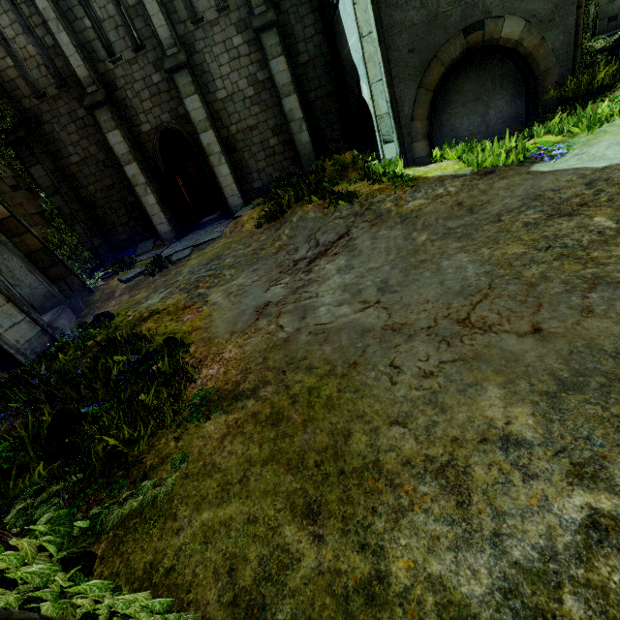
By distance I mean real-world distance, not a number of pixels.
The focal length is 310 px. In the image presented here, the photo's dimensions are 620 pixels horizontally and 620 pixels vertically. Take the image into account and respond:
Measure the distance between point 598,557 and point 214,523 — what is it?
227cm

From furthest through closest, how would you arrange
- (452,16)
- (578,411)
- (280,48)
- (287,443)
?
(280,48)
(452,16)
(287,443)
(578,411)

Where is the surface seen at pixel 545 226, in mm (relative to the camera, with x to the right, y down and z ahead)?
(3047, -1082, 4004)

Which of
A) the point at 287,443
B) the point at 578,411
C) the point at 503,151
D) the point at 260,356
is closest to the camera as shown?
the point at 578,411

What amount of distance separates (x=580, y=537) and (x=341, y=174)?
9694mm

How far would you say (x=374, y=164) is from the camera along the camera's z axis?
29.1 feet

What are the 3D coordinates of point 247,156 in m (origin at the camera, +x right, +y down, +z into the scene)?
(-2.49, -6.11, 12.34)

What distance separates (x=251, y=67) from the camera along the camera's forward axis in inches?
437

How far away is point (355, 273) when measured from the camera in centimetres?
478

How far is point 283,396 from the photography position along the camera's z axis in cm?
305

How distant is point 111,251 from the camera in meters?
13.9

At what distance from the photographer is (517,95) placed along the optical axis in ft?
25.8

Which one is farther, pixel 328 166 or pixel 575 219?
pixel 328 166

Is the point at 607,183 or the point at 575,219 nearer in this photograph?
the point at 575,219

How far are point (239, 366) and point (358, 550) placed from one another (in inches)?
91.1

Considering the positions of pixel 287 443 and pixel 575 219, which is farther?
pixel 575 219

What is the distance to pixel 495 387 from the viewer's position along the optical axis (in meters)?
2.42

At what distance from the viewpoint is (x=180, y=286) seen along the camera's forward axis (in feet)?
24.2

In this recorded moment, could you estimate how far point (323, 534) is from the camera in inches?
79.8

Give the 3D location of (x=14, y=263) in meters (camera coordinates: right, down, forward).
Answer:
(-8.16, -1.27, 8.55)

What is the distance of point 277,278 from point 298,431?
347cm

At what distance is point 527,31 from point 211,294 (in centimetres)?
910

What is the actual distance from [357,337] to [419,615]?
2235 millimetres
